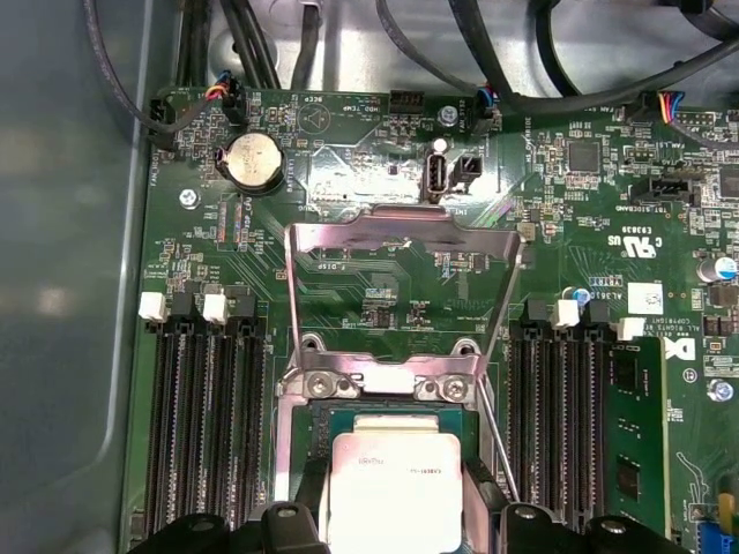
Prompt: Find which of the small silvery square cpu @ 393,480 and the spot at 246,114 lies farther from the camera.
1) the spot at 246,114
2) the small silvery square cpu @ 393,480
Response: 1)

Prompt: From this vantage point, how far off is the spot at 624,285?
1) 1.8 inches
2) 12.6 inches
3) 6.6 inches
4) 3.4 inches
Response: 3)

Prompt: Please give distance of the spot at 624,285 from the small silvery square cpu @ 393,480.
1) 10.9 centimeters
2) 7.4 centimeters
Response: 1)

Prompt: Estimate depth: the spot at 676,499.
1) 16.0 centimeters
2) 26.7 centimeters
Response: 1)

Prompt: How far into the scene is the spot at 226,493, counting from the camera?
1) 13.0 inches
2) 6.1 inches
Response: 2)

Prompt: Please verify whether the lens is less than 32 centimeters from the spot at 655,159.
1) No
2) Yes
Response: 2)

